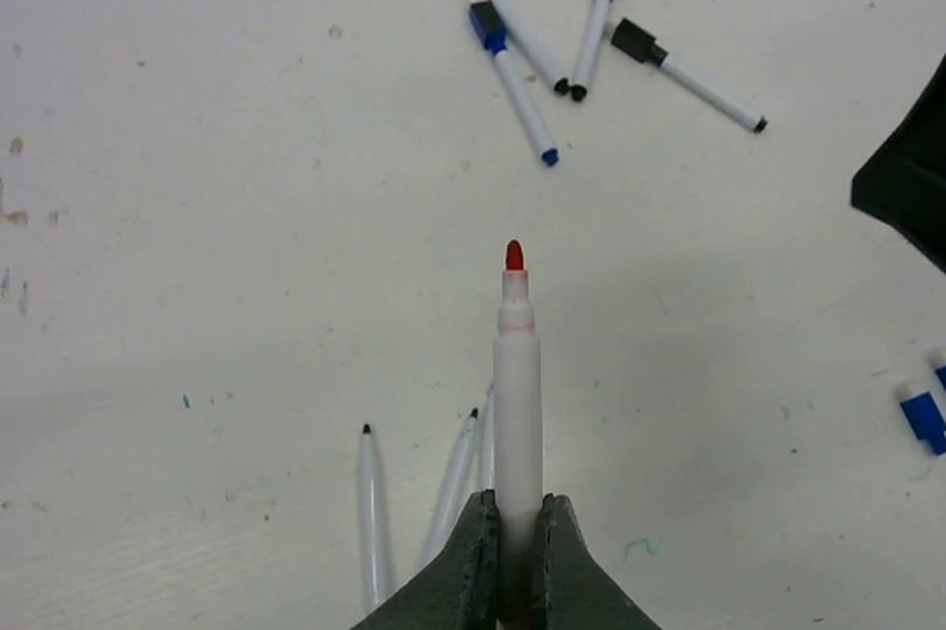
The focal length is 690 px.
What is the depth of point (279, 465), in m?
0.303
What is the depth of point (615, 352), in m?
0.347
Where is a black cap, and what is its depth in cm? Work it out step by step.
Pixel: (631, 37)
Edges: (615, 29), (663, 59)
Apparent size = sqrt((663 - 615)^2 + (59 - 29)^2) = 57 px
True size: about 3.2 cm
Depth = focal length * true size / apparent size = 690 * 3.2 / 57 = 38.7 cm
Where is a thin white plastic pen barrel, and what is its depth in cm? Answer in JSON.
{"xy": [455, 477], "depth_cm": 31.2}
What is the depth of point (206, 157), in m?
0.335
